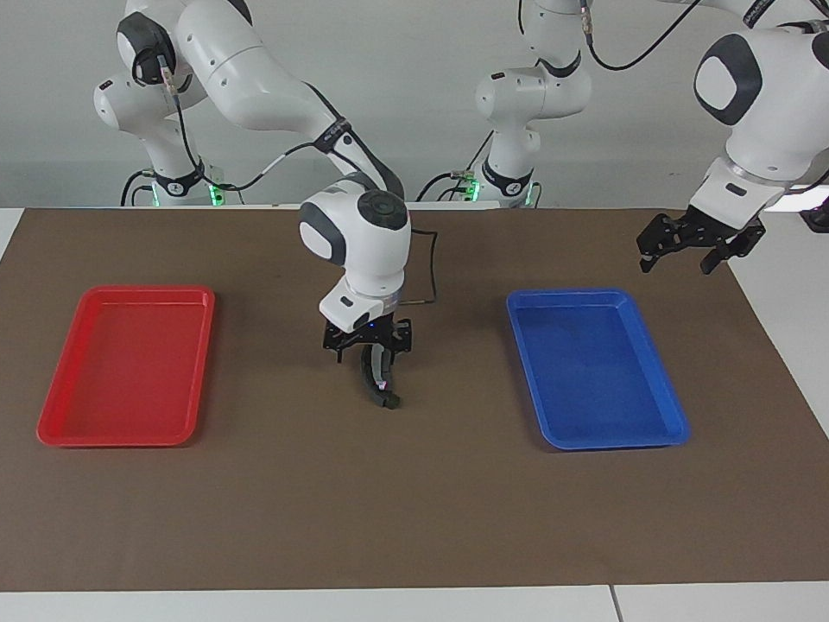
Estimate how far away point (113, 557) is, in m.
0.805
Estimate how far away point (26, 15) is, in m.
1.461
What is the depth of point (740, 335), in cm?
106.0
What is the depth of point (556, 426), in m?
0.933
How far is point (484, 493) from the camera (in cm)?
87.2
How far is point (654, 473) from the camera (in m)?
0.895
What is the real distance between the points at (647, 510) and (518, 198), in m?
0.785
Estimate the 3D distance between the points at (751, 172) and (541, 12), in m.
0.574
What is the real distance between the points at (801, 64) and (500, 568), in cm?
72.8
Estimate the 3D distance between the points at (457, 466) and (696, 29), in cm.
153.9
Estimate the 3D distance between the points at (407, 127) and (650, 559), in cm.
143.6
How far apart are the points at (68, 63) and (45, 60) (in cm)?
6.5
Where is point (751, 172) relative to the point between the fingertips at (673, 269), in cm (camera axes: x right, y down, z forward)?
-2.8, -9.6, -19.2
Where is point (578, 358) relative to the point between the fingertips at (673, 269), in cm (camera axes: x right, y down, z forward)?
-5.0, 15.4, 21.6
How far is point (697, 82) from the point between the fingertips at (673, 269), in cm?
27.3
